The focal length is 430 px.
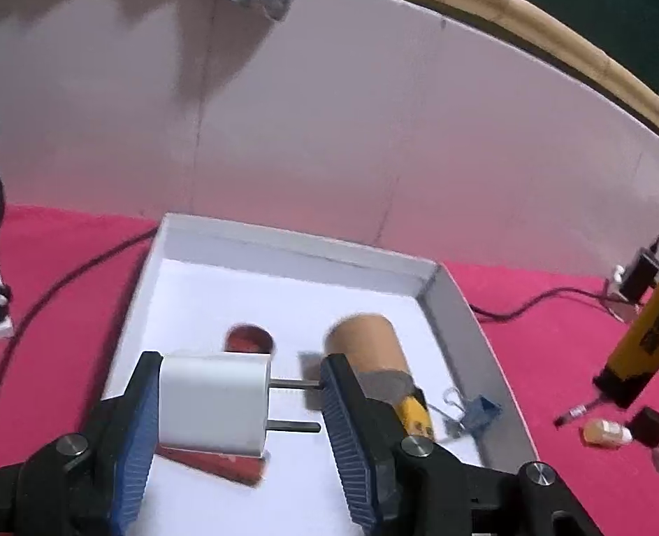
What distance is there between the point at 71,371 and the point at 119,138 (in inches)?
7.98

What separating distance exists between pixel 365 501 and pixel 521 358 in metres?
0.359

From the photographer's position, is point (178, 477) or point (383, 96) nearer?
point (178, 477)

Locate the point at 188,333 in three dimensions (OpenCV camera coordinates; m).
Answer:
(-0.096, 0.046, 0.282)

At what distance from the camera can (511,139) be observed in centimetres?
42.2

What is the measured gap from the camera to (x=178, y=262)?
1.110ft

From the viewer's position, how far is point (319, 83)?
341 mm

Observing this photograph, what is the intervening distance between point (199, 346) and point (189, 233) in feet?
0.326

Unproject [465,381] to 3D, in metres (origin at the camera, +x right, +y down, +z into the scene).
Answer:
(0.110, 0.088, 0.320)

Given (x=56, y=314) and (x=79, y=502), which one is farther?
(x=56, y=314)

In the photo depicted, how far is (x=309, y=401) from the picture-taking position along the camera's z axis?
0.879 feet

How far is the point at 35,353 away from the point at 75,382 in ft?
0.117

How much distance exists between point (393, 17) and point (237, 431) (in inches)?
13.60

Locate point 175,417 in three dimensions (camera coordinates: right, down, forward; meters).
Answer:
(-0.038, 0.039, 0.101)

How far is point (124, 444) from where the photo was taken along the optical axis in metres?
0.071

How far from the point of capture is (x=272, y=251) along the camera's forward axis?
353 millimetres

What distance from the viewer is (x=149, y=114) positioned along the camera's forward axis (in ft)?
1.039

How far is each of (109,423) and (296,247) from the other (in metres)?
0.284

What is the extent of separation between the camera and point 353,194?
413 millimetres

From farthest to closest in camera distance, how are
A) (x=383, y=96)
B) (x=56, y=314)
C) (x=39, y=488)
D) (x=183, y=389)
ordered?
(x=383, y=96) → (x=56, y=314) → (x=183, y=389) → (x=39, y=488)

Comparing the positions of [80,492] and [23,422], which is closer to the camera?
[80,492]

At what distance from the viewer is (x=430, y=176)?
423 millimetres

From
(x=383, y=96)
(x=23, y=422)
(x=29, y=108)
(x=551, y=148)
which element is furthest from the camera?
(x=551, y=148)
